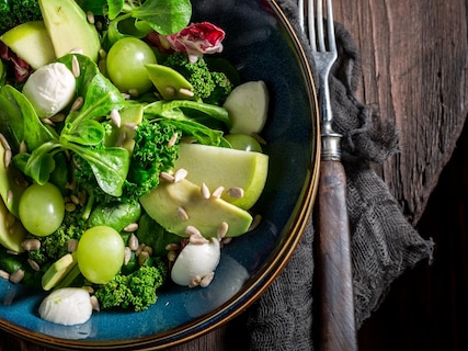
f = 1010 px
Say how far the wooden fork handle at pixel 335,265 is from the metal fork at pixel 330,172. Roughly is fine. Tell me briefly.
About 46 millimeters apart.

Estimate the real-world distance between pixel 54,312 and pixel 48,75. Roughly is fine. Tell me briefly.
approx 107 millimeters

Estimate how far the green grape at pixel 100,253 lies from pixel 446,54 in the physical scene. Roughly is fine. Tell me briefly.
Just about 219 millimeters.

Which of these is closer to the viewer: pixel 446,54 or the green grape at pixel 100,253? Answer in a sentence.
That would be the green grape at pixel 100,253.

